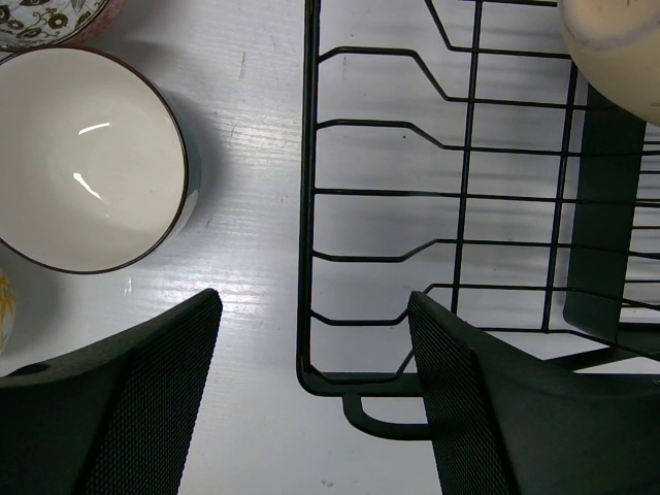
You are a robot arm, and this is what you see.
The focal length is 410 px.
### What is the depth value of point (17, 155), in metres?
0.221m

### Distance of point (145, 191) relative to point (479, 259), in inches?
9.1in

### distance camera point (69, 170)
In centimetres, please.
26.0cm

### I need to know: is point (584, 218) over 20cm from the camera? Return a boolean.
True

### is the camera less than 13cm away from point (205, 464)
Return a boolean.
False

